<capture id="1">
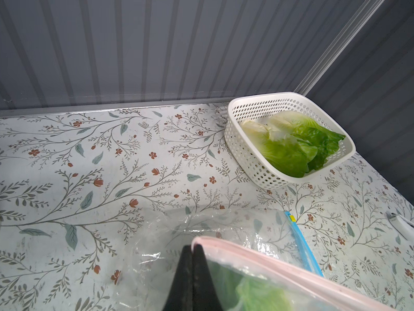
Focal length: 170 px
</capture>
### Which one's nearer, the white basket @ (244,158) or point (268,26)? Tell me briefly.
That's the white basket @ (244,158).

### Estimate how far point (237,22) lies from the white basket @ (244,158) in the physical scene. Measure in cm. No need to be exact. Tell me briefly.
They're about 32 cm apart.

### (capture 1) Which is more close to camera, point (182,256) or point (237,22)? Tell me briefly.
Looks like point (182,256).

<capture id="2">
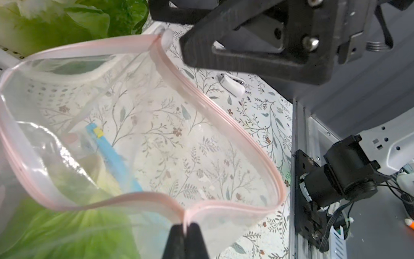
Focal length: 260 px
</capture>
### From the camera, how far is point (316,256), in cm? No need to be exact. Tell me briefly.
About 48 cm from the camera.

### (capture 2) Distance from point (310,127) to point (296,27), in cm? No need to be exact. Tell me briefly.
I'd say 66 cm.

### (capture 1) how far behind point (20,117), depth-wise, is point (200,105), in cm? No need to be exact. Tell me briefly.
22 cm.

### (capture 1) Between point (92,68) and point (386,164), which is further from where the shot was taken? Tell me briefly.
That's point (386,164).

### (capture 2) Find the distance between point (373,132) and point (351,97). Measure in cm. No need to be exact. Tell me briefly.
33 cm or so.

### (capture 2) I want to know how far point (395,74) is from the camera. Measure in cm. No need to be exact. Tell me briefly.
68 cm from the camera.

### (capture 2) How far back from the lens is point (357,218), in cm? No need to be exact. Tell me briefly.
Looks like 63 cm.

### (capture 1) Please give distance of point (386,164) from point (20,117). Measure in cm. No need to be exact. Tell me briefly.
About 104 cm, straight-line.

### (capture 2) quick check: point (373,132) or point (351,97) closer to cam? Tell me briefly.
Point (373,132), I think.

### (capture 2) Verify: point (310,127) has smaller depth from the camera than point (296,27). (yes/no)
no

